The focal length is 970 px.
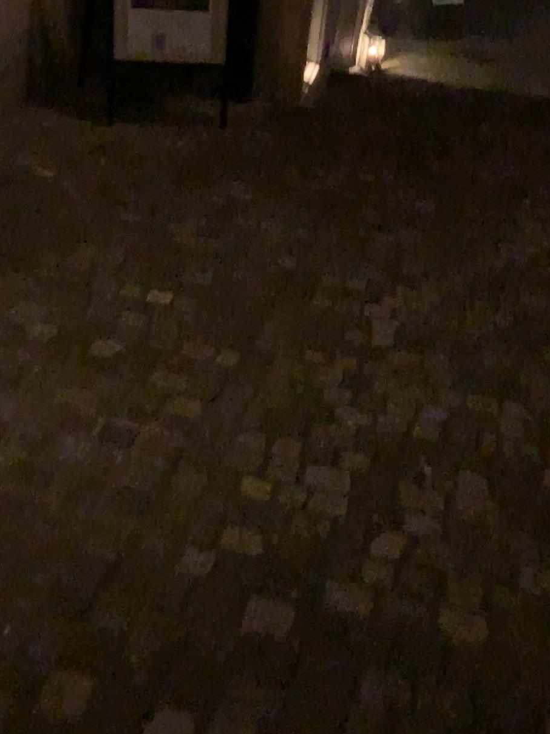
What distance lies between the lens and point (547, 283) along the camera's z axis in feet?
11.5

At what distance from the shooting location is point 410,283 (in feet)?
11.1

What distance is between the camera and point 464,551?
82.4 inches

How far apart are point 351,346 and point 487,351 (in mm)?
424

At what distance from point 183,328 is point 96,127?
194cm

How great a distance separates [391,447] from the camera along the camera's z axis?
244 cm

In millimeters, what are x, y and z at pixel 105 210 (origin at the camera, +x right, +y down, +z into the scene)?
(-636, -588, 3596)

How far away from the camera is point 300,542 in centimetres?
207

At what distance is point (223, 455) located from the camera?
2.33m

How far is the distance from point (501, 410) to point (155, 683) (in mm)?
1341

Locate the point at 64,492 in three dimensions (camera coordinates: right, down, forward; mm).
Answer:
(-467, 278, 2129)

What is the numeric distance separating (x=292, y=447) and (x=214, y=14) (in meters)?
2.94

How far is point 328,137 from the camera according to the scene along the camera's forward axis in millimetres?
4743

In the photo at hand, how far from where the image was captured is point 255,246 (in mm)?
3486

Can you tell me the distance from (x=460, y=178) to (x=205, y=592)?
3.10m

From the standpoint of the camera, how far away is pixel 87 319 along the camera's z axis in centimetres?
284

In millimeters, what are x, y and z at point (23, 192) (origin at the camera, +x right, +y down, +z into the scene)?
(-957, -666, 3635)
